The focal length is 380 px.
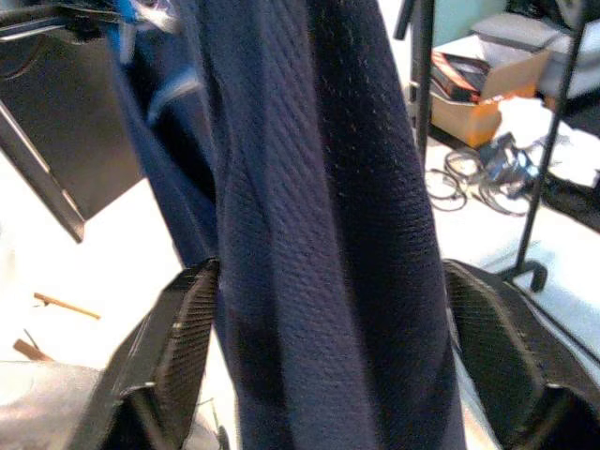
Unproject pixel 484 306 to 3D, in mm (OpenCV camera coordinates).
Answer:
(42, 19, 86)

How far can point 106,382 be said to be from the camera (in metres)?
0.069

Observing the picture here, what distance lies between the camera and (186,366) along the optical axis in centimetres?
7.9

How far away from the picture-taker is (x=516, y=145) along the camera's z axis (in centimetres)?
110.1

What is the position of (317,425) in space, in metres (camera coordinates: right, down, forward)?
(0.004, 0.044, 0.081)

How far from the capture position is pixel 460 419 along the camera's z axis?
10.8 centimetres

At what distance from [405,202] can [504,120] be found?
48.20 inches

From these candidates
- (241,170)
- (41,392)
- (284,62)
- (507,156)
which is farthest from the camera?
(507,156)

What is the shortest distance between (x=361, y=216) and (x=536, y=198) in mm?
751

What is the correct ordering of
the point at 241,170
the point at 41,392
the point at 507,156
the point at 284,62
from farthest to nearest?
1. the point at 507,156
2. the point at 41,392
3. the point at 241,170
4. the point at 284,62

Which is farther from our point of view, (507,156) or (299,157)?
(507,156)

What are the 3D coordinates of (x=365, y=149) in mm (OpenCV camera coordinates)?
(13, -14, 76)

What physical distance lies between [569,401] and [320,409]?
0.147ft

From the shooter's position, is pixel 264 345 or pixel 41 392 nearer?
pixel 264 345

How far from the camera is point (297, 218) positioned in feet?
0.238

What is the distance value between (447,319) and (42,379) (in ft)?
1.320

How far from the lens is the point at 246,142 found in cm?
8.3

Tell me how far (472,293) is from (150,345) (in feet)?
0.238

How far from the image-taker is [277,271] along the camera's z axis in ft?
0.254

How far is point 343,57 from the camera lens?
6.9 cm

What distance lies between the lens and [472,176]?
3.963ft

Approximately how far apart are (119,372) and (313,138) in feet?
0.183
